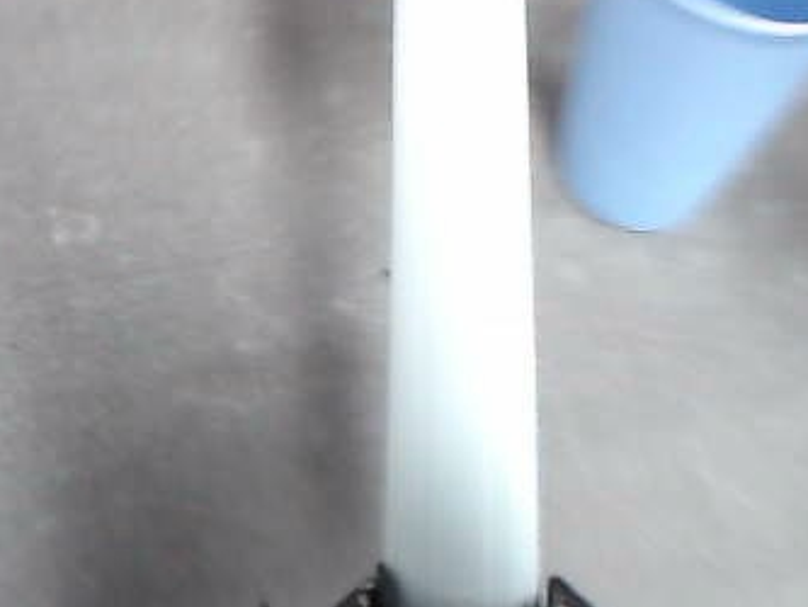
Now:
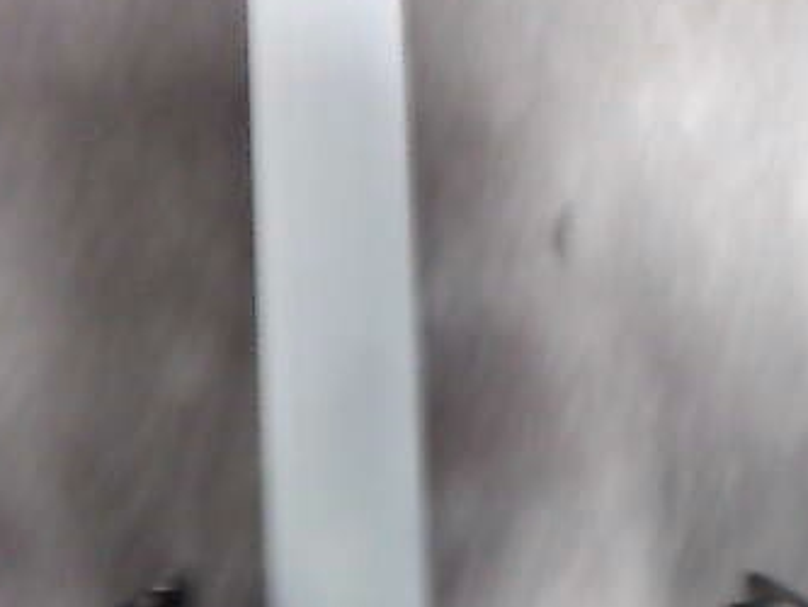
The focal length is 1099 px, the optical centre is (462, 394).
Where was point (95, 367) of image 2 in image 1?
[202, 358]
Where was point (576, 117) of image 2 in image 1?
[380, 232]
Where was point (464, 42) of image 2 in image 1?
[325, 214]
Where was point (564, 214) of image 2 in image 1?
[384, 270]
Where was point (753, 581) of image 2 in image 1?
on the gripper
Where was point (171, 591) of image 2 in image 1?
on the gripper
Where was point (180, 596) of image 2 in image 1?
on the gripper
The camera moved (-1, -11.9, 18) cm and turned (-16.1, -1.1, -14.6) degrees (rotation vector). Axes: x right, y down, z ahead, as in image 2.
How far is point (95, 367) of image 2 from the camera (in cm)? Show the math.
In image 1: (202, 358)
Lens distortion: small
With the camera's turn undone = (202, 358) rotated by (16.1, 1.1, 14.6) degrees = (269, -25)
Shift in y = -25 - 367 = -392 px
Pixels from centre = -25 - 394 = -419 px
Depth = (focal length · move down - pixels from centre · move ahead) / shift = (1099 · (-11.9) - (-419) · 18) / (-392) = (-13078.1 - (-7542)) / (-392) = -5536.1 / (-392) = 14.1 cm
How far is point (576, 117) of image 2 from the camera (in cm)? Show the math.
In image 1: (380, 232)
Lens distortion: small
With the camera's turn undone = (380, 232) rotated by (16.1, 1.1, 14.6) degrees = (484, -117)
Shift in y = -117 - 117 = -234 px
Pixels from centre = -117 - 394 = -511 px
Depth = (focal length · move down - pixels from centre · move ahead) / shift = (1099 · (-11.9) - (-511) · 18) / (-234) = (-13078.1 - (-9198)) / (-234) = -3880.1 / (-234) = 16.6 cm
